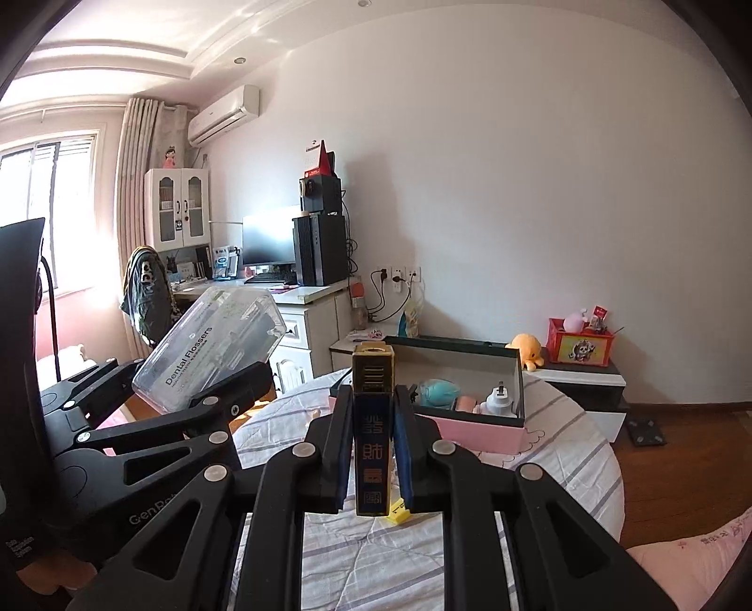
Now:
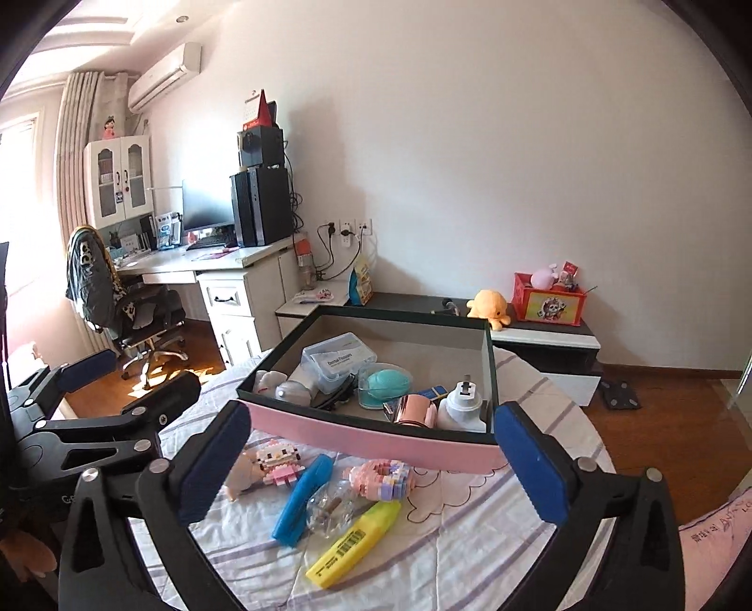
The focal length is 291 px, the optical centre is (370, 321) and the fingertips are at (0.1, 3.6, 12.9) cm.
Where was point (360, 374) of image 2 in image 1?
[420, 385]
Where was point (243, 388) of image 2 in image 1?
[338, 386]
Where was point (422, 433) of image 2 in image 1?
[470, 417]
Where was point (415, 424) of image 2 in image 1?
[465, 412]
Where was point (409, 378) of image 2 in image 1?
[458, 388]
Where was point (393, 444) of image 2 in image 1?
[446, 427]
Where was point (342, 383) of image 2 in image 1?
[407, 390]
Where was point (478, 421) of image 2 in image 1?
[510, 413]
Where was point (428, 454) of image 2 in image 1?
[473, 436]
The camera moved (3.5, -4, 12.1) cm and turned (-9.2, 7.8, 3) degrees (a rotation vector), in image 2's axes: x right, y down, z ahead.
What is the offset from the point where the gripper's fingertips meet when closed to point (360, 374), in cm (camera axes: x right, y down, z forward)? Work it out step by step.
Same point in image 1: (420, 385)
Lens distortion: small
Corrected for the turn = (420, 385) rotated by (9.2, -7.8, -3) degrees = (381, 335)
Shift in y = 335 - 374 = -39 px
Pixels from centre = 335 - 321 = 14 px
Depth = (focal length × move down - pixels from centre × move ahead) / shift = (291 × (-4) - 14 × 12.1) / (-39) = (-1164 - 169.4) / (-39) = -1333.4 / (-39) = 34.2 cm
Right of the camera = (x - centre x) × depth / focal length = (360 - 370) × 34.2 / 291 = -1.2 cm
Down from the camera = (y - centre y) × depth / focal length = (374 - 321) × 34.2 / 291 = 6.2 cm
Offset = (right, down, depth) - fingertips = (-1.2, 6.2, 34.2) - (0.1, 3.6, 12.9) = (-1.3, 2.6, 21.3) cm
Is that point where the fingertips would close? no
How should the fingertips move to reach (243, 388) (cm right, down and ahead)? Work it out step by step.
Same point in image 1: (338, 386)
Lens distortion: too large to triangulate
Estimated depth ≈ 30.6 cm
Right of the camera ≈ -14.7 cm
Down from the camera ≈ 7.7 cm
Offset = (right, down, depth) - fingertips = (-14.7, 7.7, 30.6) - (0.1, 3.6, 12.9) = (-14.8, 4.1, 17.7) cm
Is that point where the fingertips would close? no
